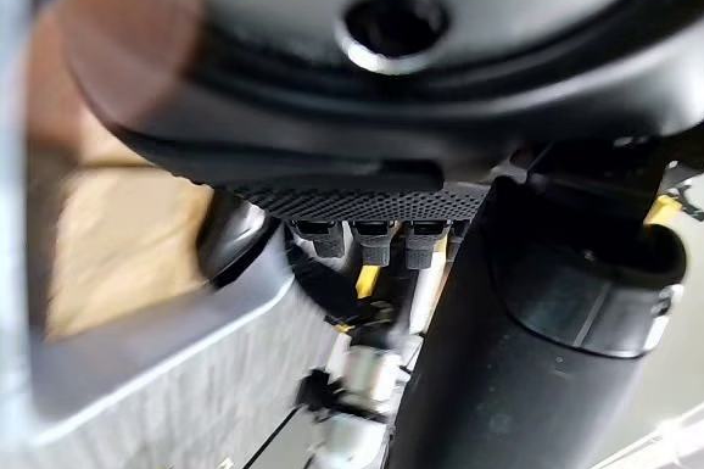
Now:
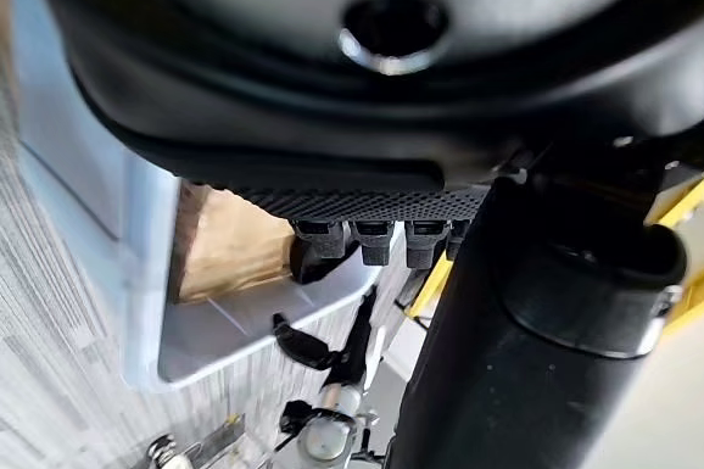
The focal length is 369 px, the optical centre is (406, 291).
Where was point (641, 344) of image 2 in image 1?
on the gripper
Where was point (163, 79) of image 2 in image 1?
on the gripper
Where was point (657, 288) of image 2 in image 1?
on the gripper
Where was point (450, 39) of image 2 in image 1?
on the gripper
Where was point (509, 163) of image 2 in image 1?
on the gripper
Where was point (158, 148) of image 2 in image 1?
on the gripper
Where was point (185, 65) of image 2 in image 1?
on the gripper
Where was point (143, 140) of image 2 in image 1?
on the gripper
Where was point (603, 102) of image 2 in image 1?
on the gripper
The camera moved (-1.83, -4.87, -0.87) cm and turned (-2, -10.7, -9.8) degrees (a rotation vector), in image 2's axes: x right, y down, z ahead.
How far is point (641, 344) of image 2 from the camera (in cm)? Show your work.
Match in image 1: it moves with the camera, so can't triangulate
Depth by eye ≈ 6.7 cm
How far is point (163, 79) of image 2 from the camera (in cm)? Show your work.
Match in image 1: it moves with the camera, so can't triangulate
Depth by eye ≈ 5.8 cm
